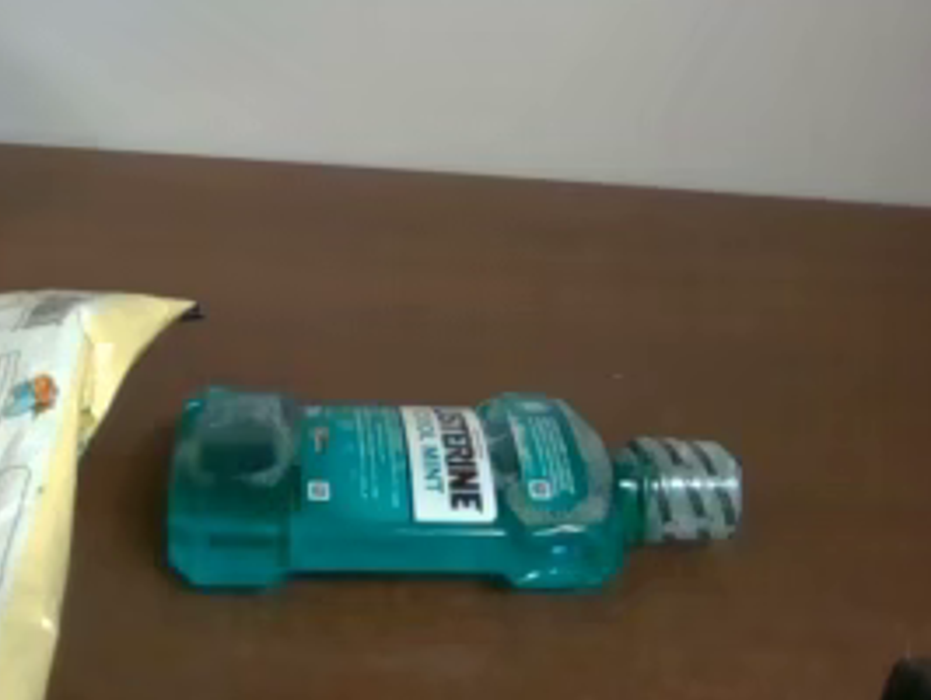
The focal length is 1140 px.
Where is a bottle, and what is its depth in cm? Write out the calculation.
Position in the image: (481, 491)
Edges: (169, 487), (740, 493)
Size in the image = √((740 - 169)² + (493 - 487)²) = 571 px
True size ≈ 17.5 cm
Distance from the camera = focal length × true size / size in the image = 1140 × 17.5 / 571 = 34.9 cm
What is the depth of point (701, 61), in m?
0.590
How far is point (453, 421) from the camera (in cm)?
36.0
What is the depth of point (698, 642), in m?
0.331
